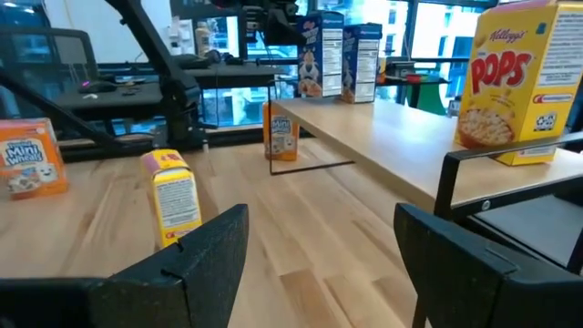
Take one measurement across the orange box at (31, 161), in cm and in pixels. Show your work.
Real size ≈ 12.7 cm
Opposite edges: (25, 119), (36, 196)
Apparent size = √((36 − 25)² + (196 − 119)²) = 78 px
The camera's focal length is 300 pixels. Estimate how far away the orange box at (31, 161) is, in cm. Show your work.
Depth = focal length × real size ÷ apparent size = 300 × 12.7 ÷ 78 = 48.8 cm
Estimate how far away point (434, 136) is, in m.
0.326
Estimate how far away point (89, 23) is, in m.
2.819
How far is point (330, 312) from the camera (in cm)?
28.6
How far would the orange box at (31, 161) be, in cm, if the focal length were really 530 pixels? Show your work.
Depth = focal length × real size ÷ apparent size = 530 × 12.7 ÷ 78 = 86.3 cm
